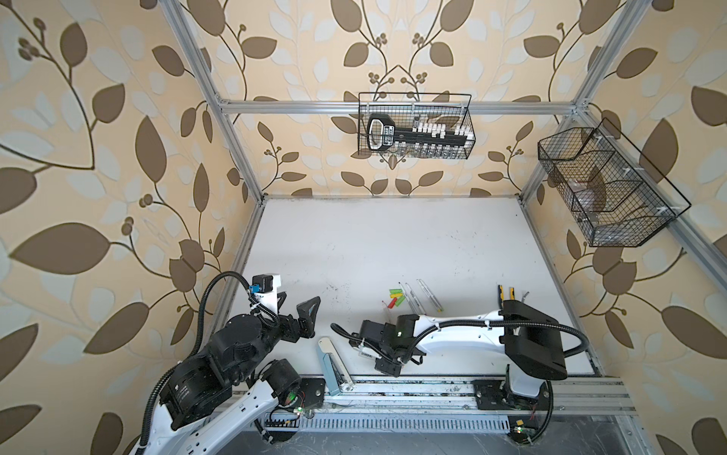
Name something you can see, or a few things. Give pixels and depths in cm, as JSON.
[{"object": "aluminium base rail", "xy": [349, 404], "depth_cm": 73.7}, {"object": "blue white stapler", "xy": [338, 380], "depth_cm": 75.3}]
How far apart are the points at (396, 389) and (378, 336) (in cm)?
24.5
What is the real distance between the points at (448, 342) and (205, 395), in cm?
40.8
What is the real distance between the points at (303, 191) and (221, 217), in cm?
36.2
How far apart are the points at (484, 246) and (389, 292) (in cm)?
41.9
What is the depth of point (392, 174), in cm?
119.2
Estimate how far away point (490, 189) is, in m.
1.255
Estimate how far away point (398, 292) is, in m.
0.941
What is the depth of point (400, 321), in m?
0.613
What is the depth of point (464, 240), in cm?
108.7
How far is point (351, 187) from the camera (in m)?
1.242
